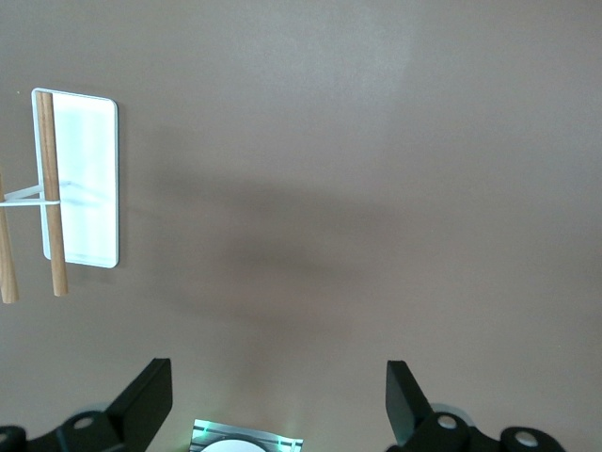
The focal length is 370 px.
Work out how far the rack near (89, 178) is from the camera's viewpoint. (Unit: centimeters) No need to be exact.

It's roughly 50 centimeters from the lens.

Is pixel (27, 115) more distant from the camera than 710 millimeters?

No.

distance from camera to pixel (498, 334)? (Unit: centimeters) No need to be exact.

About 58 centimeters.

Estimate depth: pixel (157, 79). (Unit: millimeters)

Close to 464 millimeters.

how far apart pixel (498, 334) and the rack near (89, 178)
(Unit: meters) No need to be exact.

Straight line: 0.65 meters.

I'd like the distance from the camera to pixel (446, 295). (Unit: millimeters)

Around 555 millimeters.

